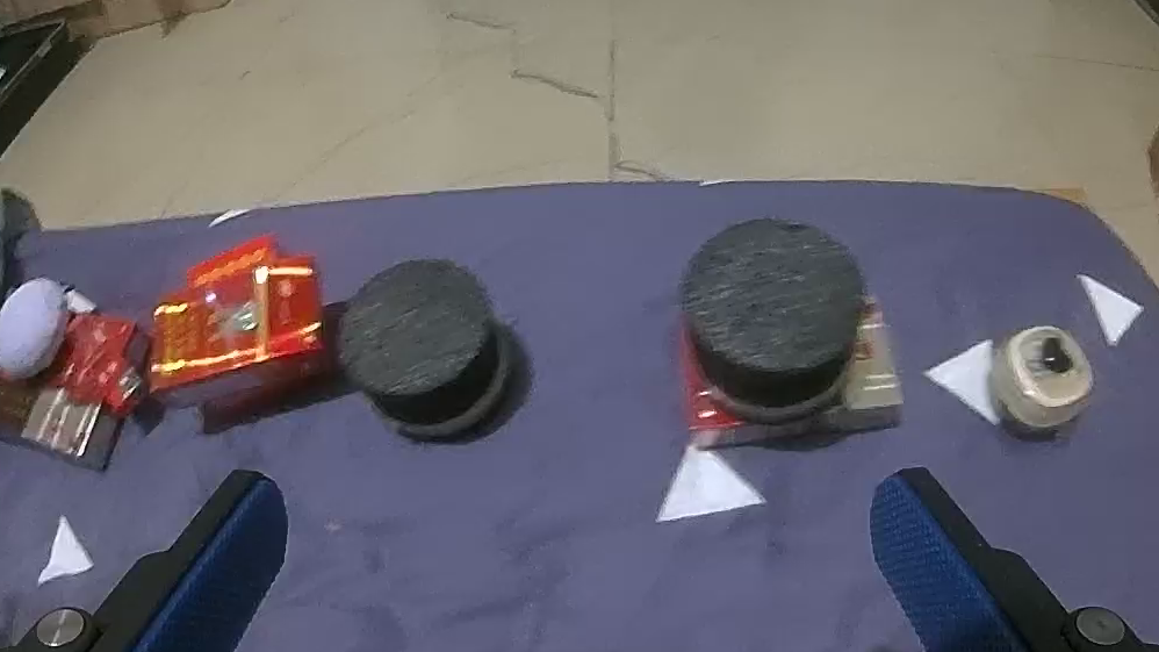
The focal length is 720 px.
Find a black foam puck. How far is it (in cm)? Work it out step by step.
Position in the image: (771, 295)
Edge pixels: (747, 419), (786, 222)
Span in the image = sqrt((786 - 747)^2 + (419 - 222)^2) = 201 px
True span: about 8.2 cm
Depth = focal length * true span / span in the image = 720 * 8.2 / 201 = 29.4 cm
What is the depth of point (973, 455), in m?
0.288
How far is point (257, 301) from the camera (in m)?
0.326
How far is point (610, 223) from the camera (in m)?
0.391
